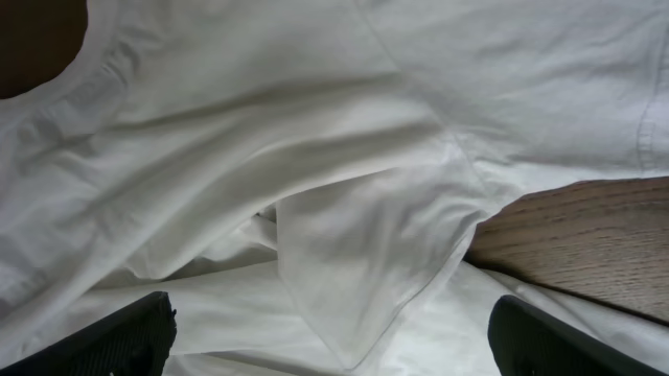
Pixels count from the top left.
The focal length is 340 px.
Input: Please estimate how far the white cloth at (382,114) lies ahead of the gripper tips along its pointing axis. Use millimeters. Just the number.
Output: 131
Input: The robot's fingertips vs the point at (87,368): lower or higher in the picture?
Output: higher
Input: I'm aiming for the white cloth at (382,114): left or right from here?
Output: right
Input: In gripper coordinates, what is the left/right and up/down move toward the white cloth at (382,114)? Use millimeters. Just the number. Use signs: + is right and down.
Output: (29, -26)
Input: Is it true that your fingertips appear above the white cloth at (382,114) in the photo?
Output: no
